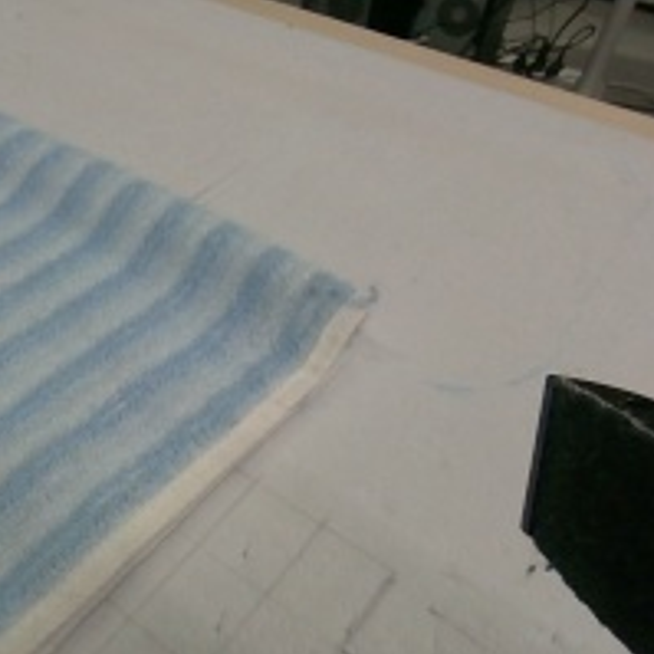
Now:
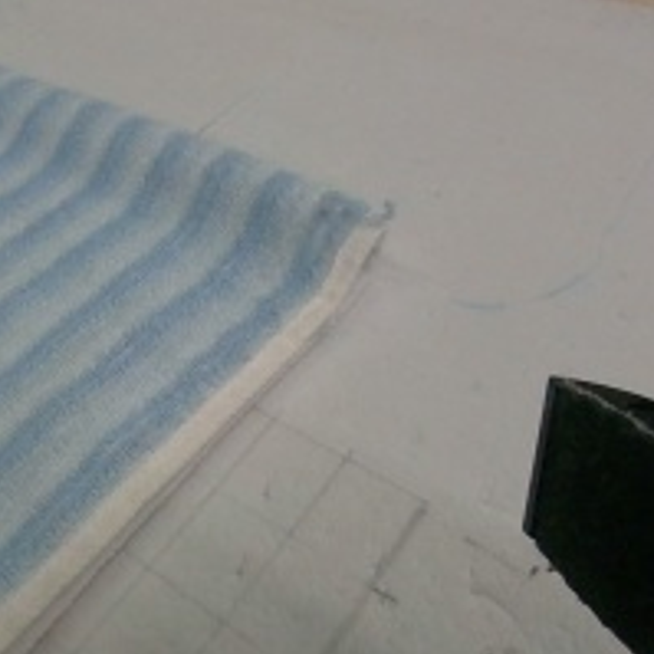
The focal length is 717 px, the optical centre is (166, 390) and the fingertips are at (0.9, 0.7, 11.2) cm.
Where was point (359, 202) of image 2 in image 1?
[346, 283]
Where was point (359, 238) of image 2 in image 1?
[345, 317]
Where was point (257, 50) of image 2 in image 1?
[253, 128]
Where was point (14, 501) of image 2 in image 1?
[4, 545]
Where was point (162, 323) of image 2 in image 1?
[155, 381]
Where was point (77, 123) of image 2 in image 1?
[81, 179]
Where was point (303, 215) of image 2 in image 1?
[294, 290]
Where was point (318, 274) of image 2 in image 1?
[304, 347]
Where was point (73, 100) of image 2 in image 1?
[79, 157]
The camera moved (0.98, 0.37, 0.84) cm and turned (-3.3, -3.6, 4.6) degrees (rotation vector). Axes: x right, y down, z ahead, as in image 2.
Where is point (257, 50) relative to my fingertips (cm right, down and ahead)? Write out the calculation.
In image 1: (253, 128)
Lens distortion: small
With the camera's turn undone = (253, 128) rotated by (3.3, 3.6, -4.6) degrees = (278, 69)
Disparity in x = 278 - 257 = 21 px
Pixels from centre = 278 - 166 = 112 px
Depth = (focal length × move right - pixels from centre × move ahead) / disparity = (717 × 0.98 - 112 × 0.84) / 21 = (702.66 - 94.08) / 21 = 608.58 / 21 = 29.0 cm
Right of the camera = (x - centre x) × depth / focal length = (257 - 166) × 29.0 / 717 = 3.7 cm
Down from the camera = (y - centre y) × depth / focal length = (50 - 390) × 29.0 / 717 = -13.8 cm
From the fingertips = (right, down, depth) - fingertips = (3.7, -13.8, 29.0) - (0.9, 0.7, 11.2) = (2.8, -14.5, 17.8) cm
Would the fingertips close on that exact spot? no
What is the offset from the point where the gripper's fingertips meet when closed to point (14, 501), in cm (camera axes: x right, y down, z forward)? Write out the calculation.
In image 1: (4, 545)
Lens distortion: small
With the camera's turn undone = (4, 545) rotated by (3.3, 3.6, -4.6) degrees = (63, 511)
Disparity in x = 63 - 14 = 49 px
Pixels from centre = 63 - 166 = -103 px
Depth = (focal length × move right - pixels from centre × move ahead) / disparity = (717 × 0.98 - (-103) × 0.84) / 49 = (702.66 - (-86.52)) / 49 = 789.18 / 49 = 16.1 cm
Right of the camera = (x - centre x) × depth / focal length = (14 - 166) × 16.1 / 717 = -3.4 cm
Down from the camera = (y - centre y) × depth / focal length = (501 - 390) × 16.1 / 717 = 2.5 cm
From the fingertips = (right, down, depth) - fingertips = (-3.4, 2.5, 16.1) - (0.9, 0.7, 11.2) = (-4.3, 1.8, 4.9) cm
Would the fingertips close on that exact spot? no
